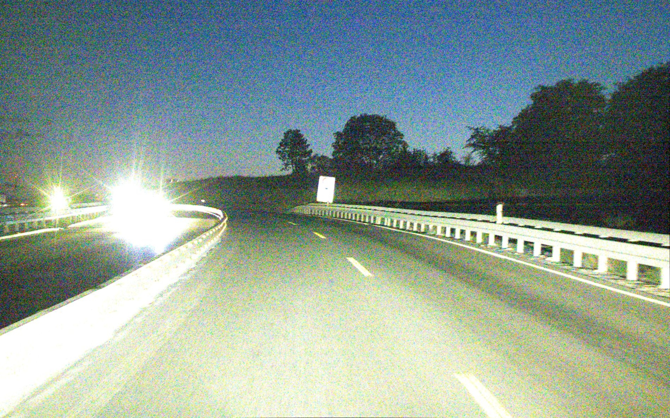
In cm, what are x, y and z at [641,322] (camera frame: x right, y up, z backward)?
(375, -142, -1450)

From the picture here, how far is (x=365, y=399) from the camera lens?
8718 mm

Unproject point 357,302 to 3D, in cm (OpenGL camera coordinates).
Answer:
(34, -135, -1651)

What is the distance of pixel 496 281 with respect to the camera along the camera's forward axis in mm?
20946

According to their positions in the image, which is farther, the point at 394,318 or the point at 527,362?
the point at 394,318

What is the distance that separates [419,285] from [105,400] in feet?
38.7

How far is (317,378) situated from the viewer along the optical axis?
32.4 ft

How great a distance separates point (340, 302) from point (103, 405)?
8.23 meters

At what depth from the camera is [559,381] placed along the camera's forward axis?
32.0 feet

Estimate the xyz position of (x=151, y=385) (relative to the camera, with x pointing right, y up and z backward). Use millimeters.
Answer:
(-1420, -1410, -9372)

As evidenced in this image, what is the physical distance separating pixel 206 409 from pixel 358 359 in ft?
9.16

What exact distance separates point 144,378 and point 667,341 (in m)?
5.92

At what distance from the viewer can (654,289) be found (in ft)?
63.9

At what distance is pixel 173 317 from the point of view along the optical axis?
14437 mm

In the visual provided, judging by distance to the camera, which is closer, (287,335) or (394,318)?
(287,335)

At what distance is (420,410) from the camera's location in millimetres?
8417

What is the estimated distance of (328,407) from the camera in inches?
332

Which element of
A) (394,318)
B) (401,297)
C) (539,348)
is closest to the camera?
(539,348)

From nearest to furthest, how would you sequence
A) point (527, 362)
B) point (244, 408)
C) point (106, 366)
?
point (244, 408), point (106, 366), point (527, 362)

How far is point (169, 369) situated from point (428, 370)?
2.24 metres

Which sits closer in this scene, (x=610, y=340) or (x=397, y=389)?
(x=397, y=389)

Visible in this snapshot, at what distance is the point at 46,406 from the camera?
845cm

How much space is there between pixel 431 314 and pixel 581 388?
558 cm
